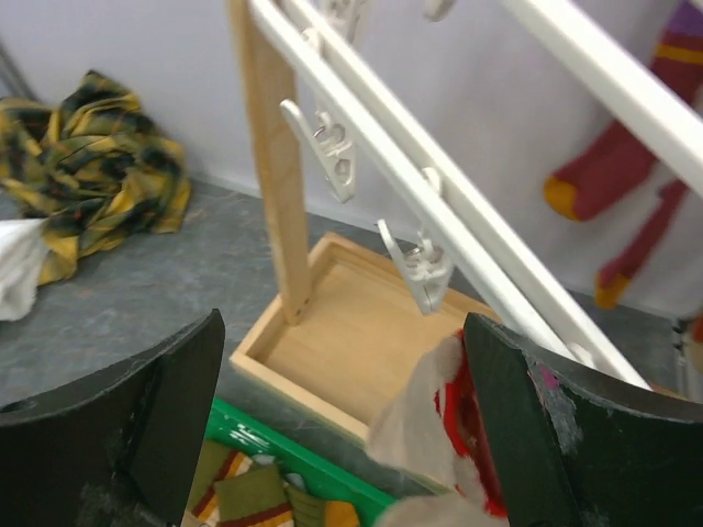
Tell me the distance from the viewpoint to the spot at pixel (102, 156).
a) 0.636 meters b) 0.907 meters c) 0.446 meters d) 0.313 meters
a

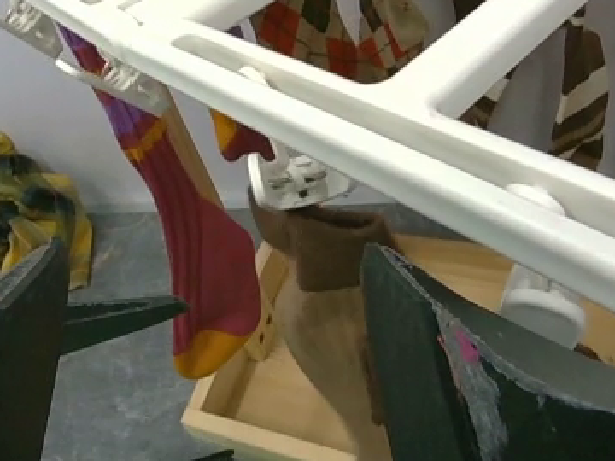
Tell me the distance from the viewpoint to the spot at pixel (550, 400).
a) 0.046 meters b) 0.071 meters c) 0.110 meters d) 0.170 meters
b

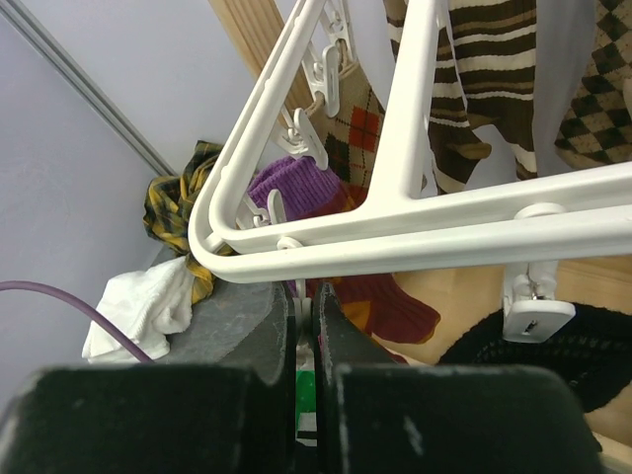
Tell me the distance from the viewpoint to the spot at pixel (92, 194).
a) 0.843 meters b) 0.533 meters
a

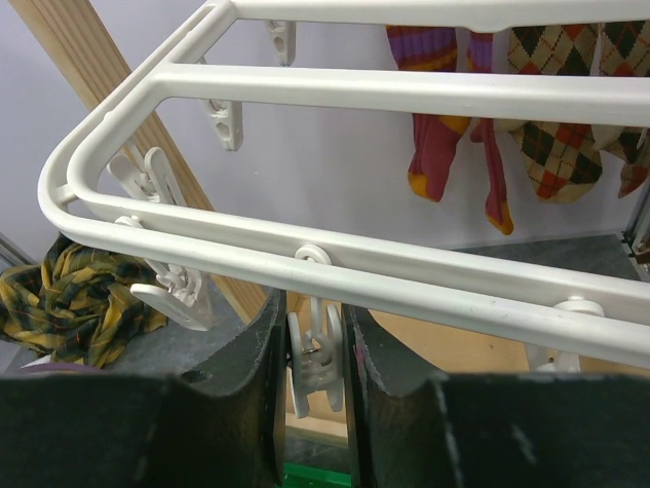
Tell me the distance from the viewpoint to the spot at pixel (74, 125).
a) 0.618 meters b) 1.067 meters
a

